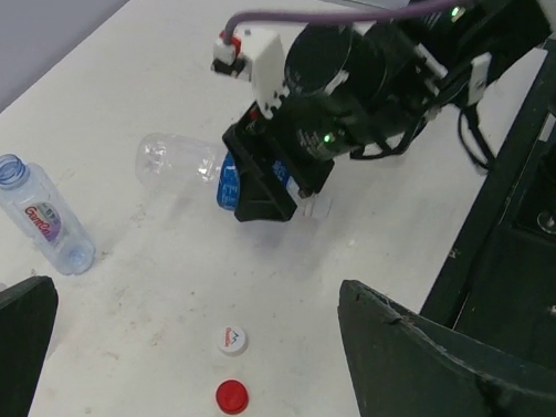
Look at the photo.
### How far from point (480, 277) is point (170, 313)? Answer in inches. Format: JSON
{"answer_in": 13.3}

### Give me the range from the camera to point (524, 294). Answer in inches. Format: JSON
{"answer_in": 20.5}

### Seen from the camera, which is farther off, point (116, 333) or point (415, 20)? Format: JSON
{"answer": "point (116, 333)"}

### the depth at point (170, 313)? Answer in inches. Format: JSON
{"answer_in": 20.7}

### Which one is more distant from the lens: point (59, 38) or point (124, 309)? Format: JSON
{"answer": "point (59, 38)"}

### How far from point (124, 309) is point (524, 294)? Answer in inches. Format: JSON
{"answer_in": 16.9}

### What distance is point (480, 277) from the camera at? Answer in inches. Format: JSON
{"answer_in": 21.3}

